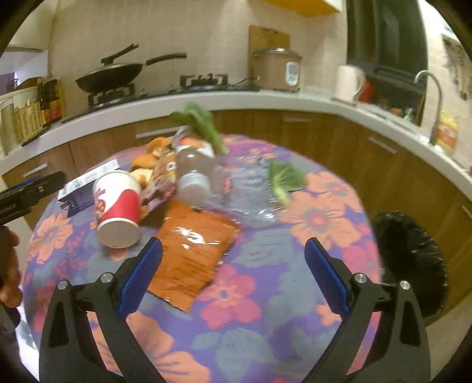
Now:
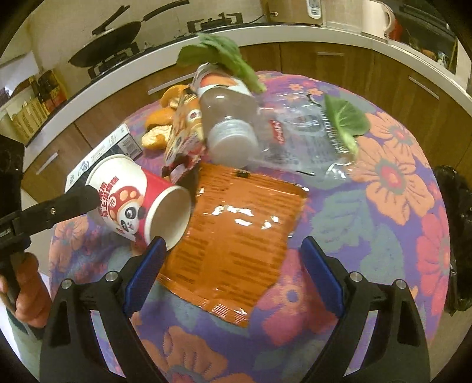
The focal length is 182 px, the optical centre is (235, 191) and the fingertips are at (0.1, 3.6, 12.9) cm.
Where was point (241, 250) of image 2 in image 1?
[189, 257]
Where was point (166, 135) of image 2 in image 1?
[147, 176]
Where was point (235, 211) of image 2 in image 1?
[188, 232]
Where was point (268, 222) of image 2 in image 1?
[210, 242]
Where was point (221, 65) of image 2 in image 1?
[197, 130]
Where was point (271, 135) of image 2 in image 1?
[221, 187]
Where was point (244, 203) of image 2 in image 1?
[195, 228]
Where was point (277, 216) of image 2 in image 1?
[217, 239]
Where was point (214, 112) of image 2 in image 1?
[185, 165]
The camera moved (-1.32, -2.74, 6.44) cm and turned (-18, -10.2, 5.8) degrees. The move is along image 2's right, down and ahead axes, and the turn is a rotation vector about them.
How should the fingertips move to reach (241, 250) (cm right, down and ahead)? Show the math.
Same point in image 1: (189, 257)
Lens distortion: too large to triangulate
Depth ≈ 11.1 cm
Right of the camera = (x - centre x) * depth / focal length = (241 - 235) * 11.1 / 182 = 0.4 cm
Down from the camera = (y - centre y) * depth / focal length = (250 - 191) * 11.1 / 182 = 3.6 cm
Offset = (right, down, depth) - fingertips = (0.4, 3.6, 11.1) - (0.1, 3.6, 12.9) = (0.3, 0.0, -1.8) cm
Would the fingertips close on that exact spot? yes
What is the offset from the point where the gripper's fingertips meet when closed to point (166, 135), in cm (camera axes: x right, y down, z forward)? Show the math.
Same point in image 1: (147, 176)
Lens distortion: too large to triangulate
Depth ≈ 22.7 cm
Right of the camera ≈ -9.4 cm
Down from the camera ≈ -7.6 cm
Offset = (right, down, depth) - fingertips = (-9.4, -7.6, 22.7) - (0.1, 3.6, 12.9) = (-9.5, -11.2, 9.8) cm
Would the fingertips close on that exact spot? no
